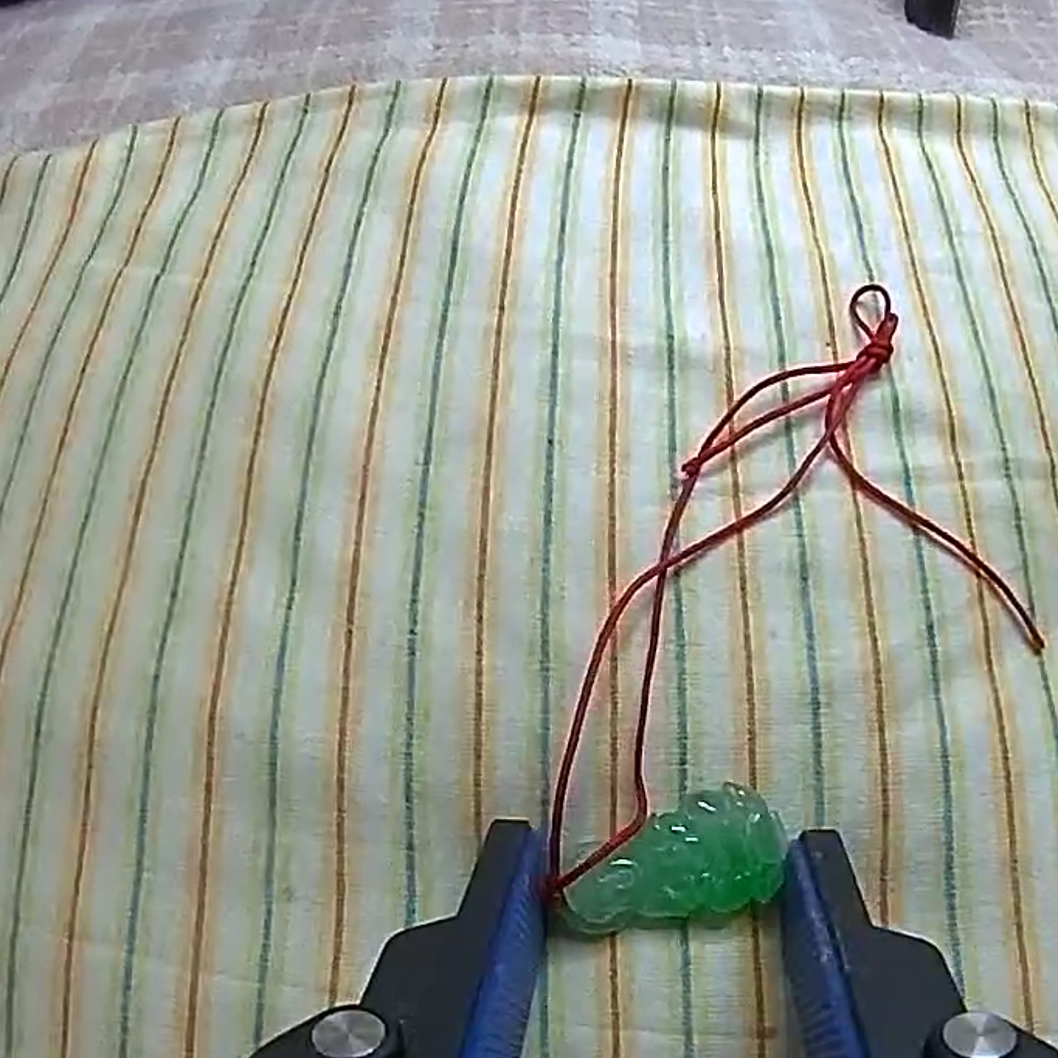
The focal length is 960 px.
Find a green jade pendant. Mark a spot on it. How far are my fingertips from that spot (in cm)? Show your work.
Where the fingertips would meet: pixel (654, 862), depth ≈ 13.1 cm
Green jade pendant: pixel (675, 871), depth ≈ 11.7 cm
Ahead = object depth - fingertip depth = 11.7 - 13.1 = -1.4 cm
Right of the fingertips ≈ 0.3 cm
Down from the fingertips ≈ -0.2 cm
Straight-line distance = √(ahead² + right² + down²) = √((-1.4)² + 0.3² + (-0.2)²) = 1.4 cm
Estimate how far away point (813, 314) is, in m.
0.16
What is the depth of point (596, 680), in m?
0.13
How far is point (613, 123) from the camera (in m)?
0.18
